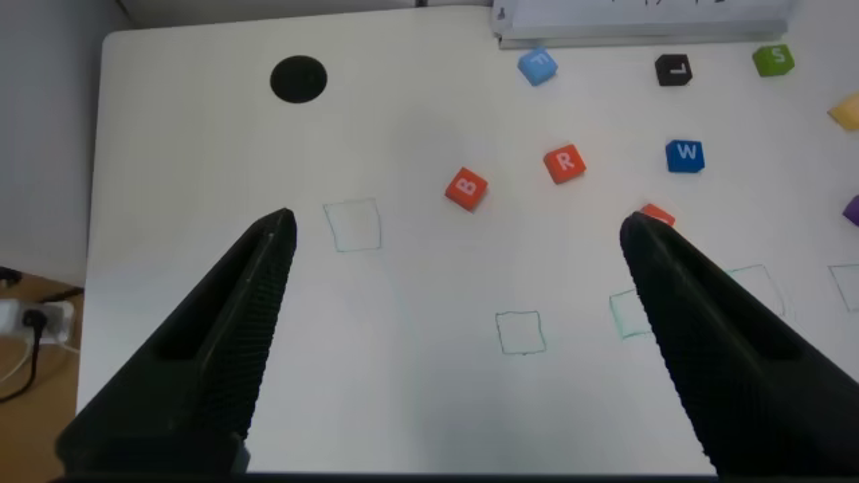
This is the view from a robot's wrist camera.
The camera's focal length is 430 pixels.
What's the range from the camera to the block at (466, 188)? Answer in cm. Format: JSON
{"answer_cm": 41.2}
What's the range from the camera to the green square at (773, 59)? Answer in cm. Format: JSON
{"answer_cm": 47.6}
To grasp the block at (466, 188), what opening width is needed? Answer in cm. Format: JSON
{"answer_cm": 3.2}
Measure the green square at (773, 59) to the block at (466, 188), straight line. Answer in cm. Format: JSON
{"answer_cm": 38.5}
